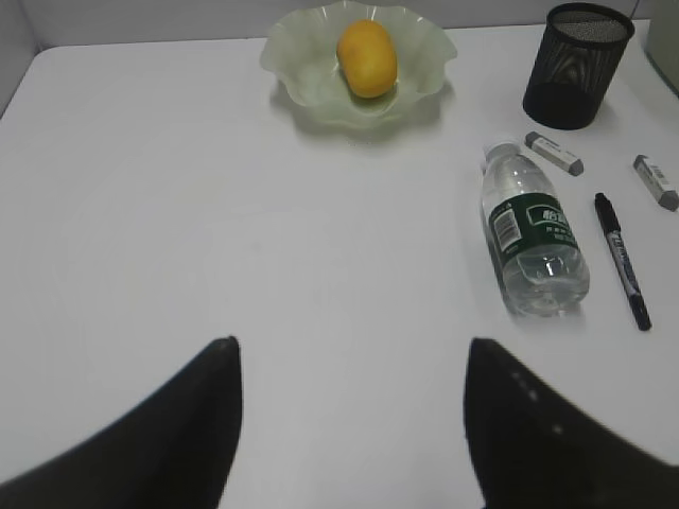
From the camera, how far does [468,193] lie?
49.5cm

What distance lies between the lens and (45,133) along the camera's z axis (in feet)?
1.80

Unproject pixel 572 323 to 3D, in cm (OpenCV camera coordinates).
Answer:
(17.8, 6.7, 40.2)

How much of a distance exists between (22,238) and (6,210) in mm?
43

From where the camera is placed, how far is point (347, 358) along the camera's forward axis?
0.38 m

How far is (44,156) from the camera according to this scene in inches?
20.66

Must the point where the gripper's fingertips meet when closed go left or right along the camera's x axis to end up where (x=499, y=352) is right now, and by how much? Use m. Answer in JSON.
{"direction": "right", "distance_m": 0.031}

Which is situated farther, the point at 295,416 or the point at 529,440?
the point at 295,416

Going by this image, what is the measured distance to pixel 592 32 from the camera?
52.8 centimetres

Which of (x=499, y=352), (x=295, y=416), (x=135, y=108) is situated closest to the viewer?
(x=499, y=352)

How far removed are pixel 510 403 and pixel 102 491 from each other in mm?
64

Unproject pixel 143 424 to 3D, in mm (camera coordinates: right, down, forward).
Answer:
(-30, 29, 82)

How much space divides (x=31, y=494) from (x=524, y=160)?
445 mm

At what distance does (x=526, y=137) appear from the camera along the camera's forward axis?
1.763 feet

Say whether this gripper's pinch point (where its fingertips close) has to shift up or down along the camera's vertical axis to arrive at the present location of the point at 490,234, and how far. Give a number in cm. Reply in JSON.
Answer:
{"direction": "up", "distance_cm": 3.3}

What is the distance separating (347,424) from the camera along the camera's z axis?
1.145 ft

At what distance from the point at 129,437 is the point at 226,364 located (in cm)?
2.9

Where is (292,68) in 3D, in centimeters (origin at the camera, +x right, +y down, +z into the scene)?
(-5.4, -19.0, 59.1)

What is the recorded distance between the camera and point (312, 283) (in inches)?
16.71

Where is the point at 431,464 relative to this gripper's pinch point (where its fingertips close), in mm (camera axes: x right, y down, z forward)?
(56, 113, 212)

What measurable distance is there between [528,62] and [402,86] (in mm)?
171

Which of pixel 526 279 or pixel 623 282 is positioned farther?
pixel 623 282

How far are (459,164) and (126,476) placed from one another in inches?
19.20

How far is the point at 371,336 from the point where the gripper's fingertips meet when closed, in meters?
0.28

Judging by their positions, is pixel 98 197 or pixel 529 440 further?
pixel 98 197

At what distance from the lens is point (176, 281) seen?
0.42m

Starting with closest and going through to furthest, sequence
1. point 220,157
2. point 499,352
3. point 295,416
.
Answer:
point 499,352
point 295,416
point 220,157
